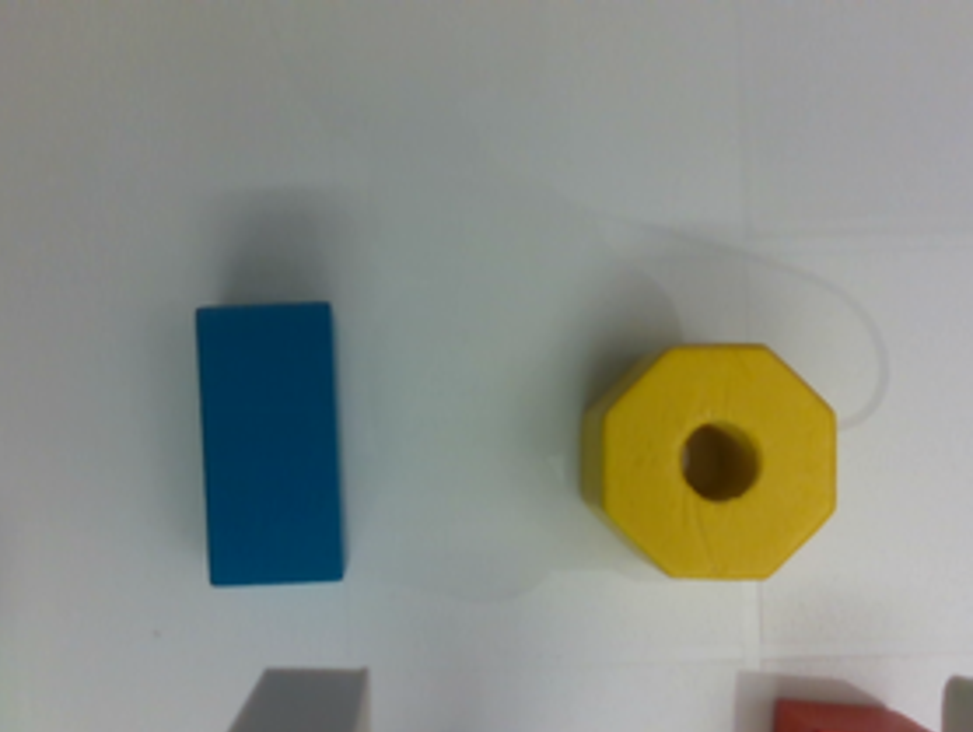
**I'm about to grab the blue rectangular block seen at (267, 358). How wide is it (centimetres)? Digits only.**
2.8

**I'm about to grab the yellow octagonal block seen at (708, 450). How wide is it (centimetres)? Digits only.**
4.9

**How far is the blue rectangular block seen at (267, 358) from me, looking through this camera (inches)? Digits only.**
9.0

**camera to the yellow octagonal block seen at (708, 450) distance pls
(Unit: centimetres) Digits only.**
24.9

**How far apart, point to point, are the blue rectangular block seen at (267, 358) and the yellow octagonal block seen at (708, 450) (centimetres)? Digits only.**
10.3

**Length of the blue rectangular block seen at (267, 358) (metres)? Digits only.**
0.059

